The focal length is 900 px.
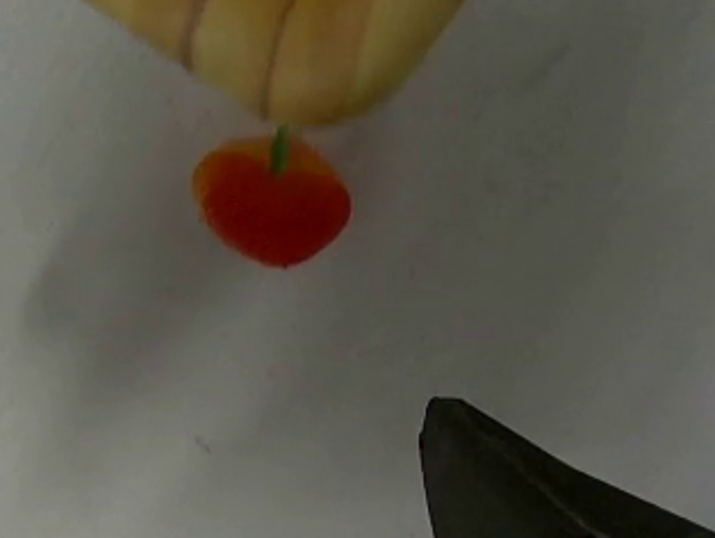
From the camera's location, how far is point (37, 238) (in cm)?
16.3

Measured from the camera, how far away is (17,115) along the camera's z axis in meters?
0.149

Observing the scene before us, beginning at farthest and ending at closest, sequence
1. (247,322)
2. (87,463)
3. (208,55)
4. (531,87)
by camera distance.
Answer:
(87,463) > (247,322) > (531,87) > (208,55)

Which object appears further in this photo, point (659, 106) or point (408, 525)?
point (408, 525)

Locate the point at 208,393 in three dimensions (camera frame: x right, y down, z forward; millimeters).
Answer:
(-31, 26, 184)

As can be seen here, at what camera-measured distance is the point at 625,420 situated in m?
0.188

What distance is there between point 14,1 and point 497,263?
0.311 feet

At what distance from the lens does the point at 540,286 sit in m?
0.171

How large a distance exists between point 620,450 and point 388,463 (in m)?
0.047

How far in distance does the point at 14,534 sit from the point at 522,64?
15.8 centimetres

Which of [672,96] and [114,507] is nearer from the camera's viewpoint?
[672,96]

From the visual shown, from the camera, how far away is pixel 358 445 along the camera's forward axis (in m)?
0.192

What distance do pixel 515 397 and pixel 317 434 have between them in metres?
0.041

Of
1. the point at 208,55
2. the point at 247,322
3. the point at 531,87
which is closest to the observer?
the point at 208,55

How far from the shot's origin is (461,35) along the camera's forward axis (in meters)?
0.146

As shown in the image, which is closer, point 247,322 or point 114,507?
point 247,322

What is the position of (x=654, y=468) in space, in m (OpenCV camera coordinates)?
(0.061, 0.042, 0.195)

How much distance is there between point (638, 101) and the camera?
0.500 feet

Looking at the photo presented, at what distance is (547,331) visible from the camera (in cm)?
17.6

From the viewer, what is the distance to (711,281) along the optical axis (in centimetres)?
17.1

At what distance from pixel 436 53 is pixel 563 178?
32mm

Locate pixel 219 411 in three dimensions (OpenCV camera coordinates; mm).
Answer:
(-29, 30, 186)

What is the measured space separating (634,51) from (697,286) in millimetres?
47
